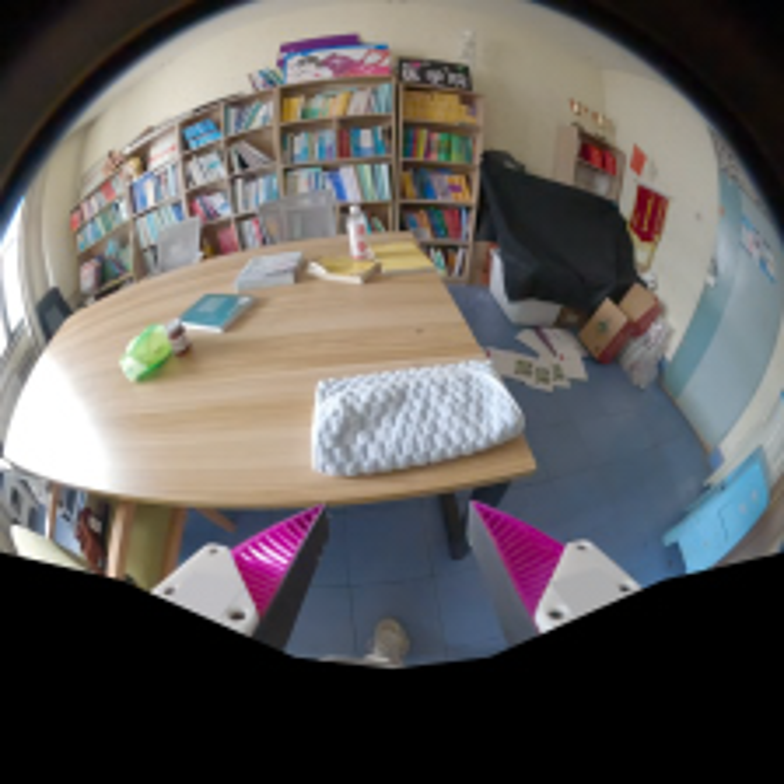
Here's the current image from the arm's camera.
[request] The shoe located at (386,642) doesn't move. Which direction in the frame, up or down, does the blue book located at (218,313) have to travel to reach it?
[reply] Down
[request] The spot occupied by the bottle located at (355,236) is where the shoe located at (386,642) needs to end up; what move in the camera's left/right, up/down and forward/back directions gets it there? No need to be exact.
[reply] Left: 11 centimeters / up: 126 centimeters / forward: 27 centimeters
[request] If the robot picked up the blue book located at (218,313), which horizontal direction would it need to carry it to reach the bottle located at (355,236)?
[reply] Right
